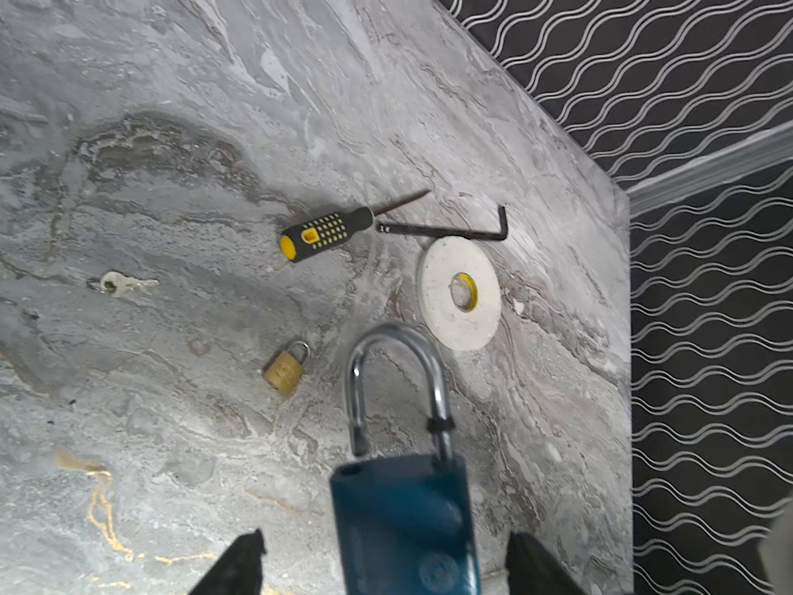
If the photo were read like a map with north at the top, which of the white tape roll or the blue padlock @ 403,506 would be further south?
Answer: The blue padlock
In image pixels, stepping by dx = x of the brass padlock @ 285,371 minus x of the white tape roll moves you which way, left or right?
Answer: Left
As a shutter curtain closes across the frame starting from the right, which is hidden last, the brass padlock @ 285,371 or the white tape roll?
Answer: The brass padlock
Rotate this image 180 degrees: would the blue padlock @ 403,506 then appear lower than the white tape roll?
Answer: No
